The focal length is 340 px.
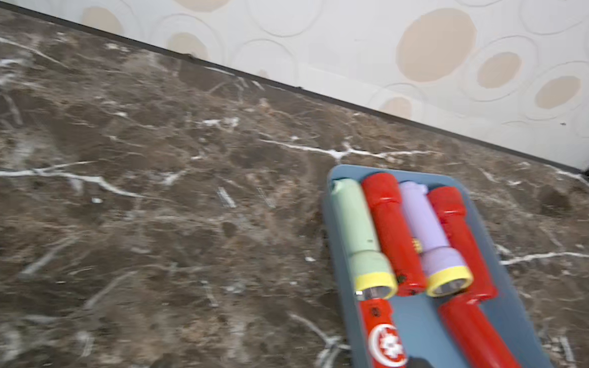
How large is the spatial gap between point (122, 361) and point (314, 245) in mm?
193

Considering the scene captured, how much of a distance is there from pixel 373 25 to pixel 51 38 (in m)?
0.40

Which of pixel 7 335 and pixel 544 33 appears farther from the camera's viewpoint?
pixel 544 33

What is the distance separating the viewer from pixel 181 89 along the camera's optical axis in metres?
0.42

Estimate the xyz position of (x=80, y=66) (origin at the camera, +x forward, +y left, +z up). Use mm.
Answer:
(386, 247, 126)

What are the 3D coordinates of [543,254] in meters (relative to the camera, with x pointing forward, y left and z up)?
(0.461, -0.335, -0.089)

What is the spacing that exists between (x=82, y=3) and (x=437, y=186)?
0.50 m

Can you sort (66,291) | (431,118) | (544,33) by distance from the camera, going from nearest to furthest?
(66,291) < (544,33) < (431,118)

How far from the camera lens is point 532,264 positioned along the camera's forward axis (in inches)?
17.43

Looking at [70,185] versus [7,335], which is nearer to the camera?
[7,335]

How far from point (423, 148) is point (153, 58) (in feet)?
1.29

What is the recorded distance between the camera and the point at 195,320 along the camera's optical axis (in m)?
0.28

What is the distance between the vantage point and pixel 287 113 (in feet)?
1.49

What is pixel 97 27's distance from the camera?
456mm

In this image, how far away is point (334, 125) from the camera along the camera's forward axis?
475 millimetres

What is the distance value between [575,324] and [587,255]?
13.1 cm

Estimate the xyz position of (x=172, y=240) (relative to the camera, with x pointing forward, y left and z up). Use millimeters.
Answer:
(307, 112, -49)

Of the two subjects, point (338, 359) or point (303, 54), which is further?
point (303, 54)

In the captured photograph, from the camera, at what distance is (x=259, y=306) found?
0.30 m

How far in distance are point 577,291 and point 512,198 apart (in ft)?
0.44

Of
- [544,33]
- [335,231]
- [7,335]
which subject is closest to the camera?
[7,335]

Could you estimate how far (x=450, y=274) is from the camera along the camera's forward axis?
33.0 centimetres

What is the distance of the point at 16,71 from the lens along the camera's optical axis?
0.35 metres
